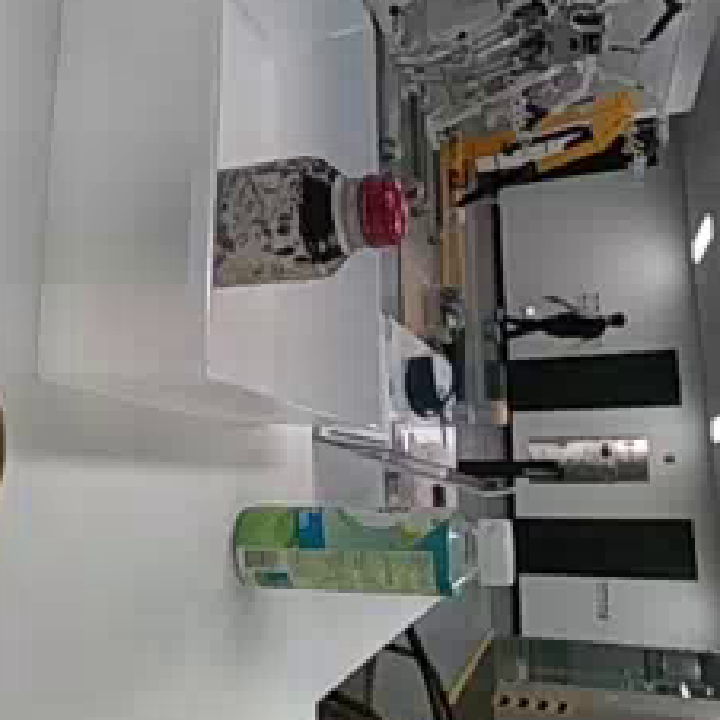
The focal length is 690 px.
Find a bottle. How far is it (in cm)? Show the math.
Position in the image: (301, 215)
Endpoints: (303, 157), (314, 278)
Size in the image = √((314 − 303)² + (278 − 157)²) = 121 px
Physical size ≈ 6.4 cm
Depth = focal length × physical size / size in the image = 690 × 6.4 / 121 = 36.5 cm
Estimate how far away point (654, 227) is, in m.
8.20
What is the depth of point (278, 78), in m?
0.60
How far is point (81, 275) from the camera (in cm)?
30.2
